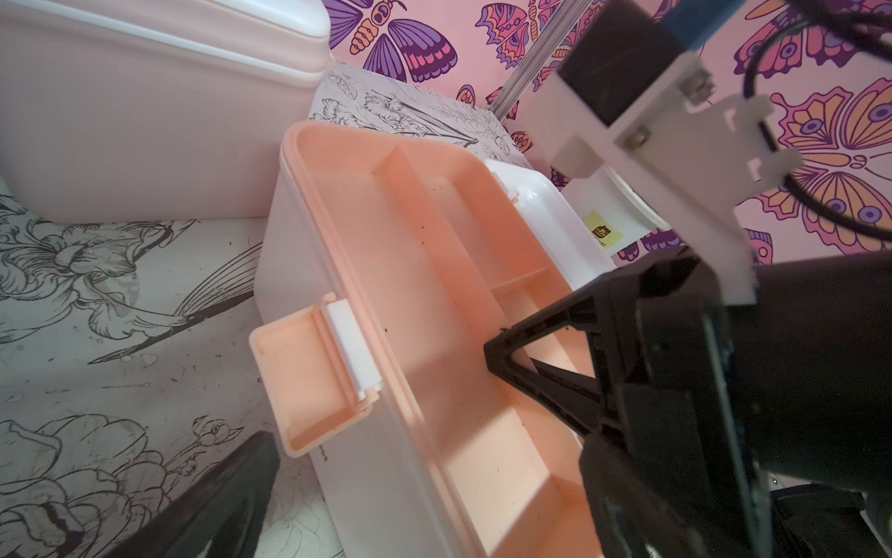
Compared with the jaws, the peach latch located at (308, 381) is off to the left.
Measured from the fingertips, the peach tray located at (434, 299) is 4.0 in away.
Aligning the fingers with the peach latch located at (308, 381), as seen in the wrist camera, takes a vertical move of 0.3 in up.
